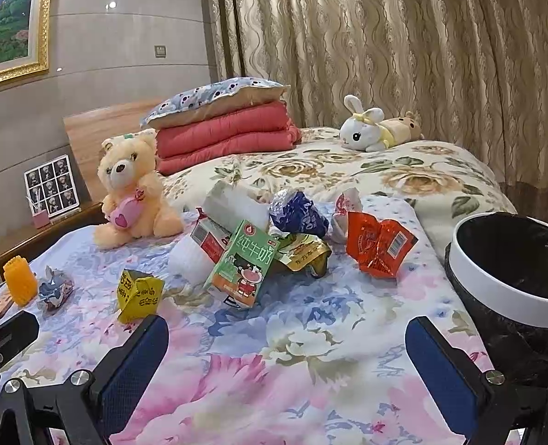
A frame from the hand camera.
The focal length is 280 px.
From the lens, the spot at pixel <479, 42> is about 3.2 feet away.
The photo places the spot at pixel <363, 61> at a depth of 4.6 feet.
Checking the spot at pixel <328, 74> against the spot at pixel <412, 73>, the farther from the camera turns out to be the spot at pixel <328, 74>.
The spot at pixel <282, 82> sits 5.5 feet from the camera.
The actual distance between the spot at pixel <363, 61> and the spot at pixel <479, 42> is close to 2.3 feet.
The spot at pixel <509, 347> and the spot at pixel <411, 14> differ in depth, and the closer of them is the spot at pixel <509, 347>.
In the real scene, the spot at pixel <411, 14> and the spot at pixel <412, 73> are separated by 1.2 feet, point to point.
